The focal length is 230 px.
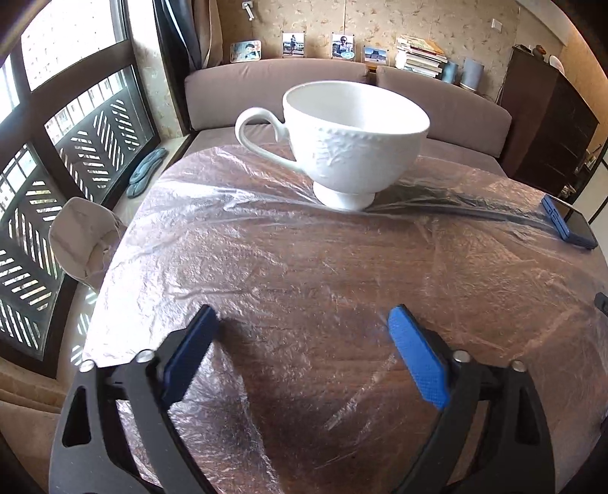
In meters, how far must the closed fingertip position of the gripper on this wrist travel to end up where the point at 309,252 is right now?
0.033

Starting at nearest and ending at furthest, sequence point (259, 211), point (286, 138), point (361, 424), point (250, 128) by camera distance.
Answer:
1. point (361, 424)
2. point (286, 138)
3. point (259, 211)
4. point (250, 128)

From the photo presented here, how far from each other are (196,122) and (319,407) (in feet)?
4.492

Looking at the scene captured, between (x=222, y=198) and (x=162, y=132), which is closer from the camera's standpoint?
(x=222, y=198)

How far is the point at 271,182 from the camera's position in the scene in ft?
0.564

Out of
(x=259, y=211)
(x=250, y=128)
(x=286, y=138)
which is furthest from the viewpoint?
(x=250, y=128)

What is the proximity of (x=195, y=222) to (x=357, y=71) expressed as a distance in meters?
1.104

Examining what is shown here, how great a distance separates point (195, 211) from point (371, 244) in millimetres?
124

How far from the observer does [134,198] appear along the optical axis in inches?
32.48

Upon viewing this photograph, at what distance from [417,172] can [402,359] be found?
0.158 metres

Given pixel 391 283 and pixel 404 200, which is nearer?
pixel 391 283

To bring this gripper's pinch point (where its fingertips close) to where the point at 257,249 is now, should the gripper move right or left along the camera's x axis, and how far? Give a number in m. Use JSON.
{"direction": "left", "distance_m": 0.026}

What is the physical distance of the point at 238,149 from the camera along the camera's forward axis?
20.0 cm

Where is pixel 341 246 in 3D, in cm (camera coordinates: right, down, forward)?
(2.4, -0.2, 13.9)

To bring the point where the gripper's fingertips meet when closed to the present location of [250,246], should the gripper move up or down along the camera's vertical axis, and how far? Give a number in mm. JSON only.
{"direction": "up", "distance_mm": 36}

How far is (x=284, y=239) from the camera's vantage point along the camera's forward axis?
5.58 inches

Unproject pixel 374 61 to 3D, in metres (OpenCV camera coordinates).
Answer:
(0.407, -1.043, 0.943)

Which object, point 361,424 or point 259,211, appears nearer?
point 361,424

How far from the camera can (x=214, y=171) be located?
182mm

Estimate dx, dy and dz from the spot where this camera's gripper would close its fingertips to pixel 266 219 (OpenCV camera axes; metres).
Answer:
(-0.023, -0.054, 0.020)

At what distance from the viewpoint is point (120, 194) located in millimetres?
852

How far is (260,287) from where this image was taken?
0.124 meters

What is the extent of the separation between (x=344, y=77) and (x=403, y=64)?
0.419 metres

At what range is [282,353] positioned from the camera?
0.341 feet

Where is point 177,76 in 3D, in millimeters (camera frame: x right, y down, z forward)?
(-639, -885, 826)

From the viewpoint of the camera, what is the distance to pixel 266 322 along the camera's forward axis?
4.45 inches

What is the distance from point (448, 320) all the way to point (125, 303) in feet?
0.643
